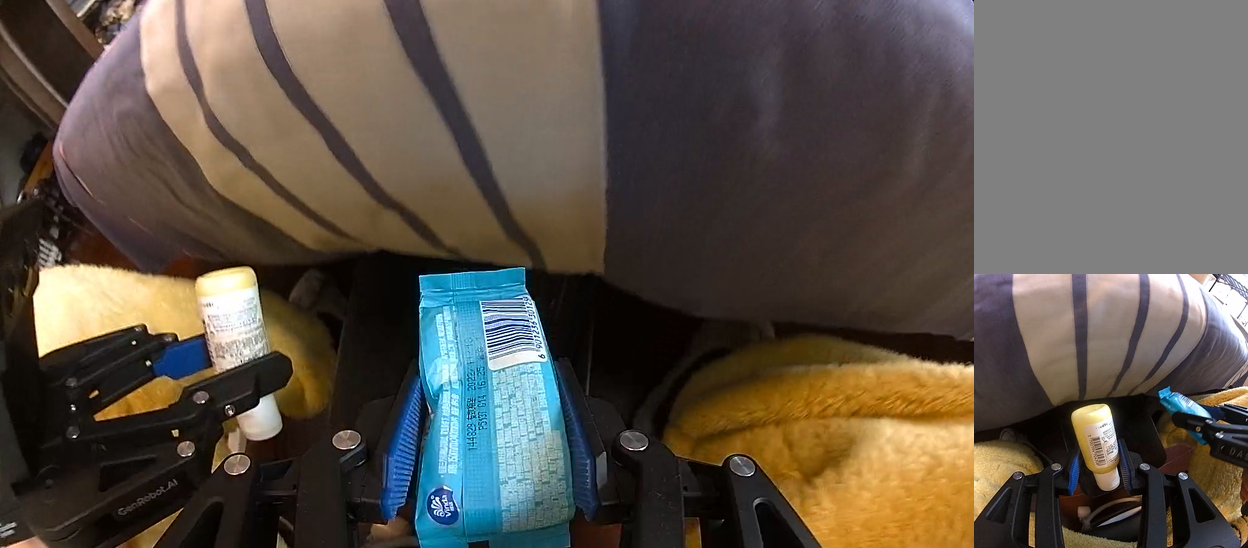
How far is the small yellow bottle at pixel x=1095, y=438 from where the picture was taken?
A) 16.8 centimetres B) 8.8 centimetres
B) 8.8 centimetres
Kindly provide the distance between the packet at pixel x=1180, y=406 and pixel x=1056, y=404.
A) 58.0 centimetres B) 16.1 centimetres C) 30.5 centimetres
B) 16.1 centimetres
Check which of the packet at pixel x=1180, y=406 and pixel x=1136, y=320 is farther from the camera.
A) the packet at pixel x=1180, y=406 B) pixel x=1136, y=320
A) the packet at pixel x=1180, y=406
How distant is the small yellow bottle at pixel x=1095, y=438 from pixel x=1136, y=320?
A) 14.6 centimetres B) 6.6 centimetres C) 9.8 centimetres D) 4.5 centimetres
C) 9.8 centimetres
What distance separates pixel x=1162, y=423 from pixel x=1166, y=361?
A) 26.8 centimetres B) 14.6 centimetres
A) 26.8 centimetres
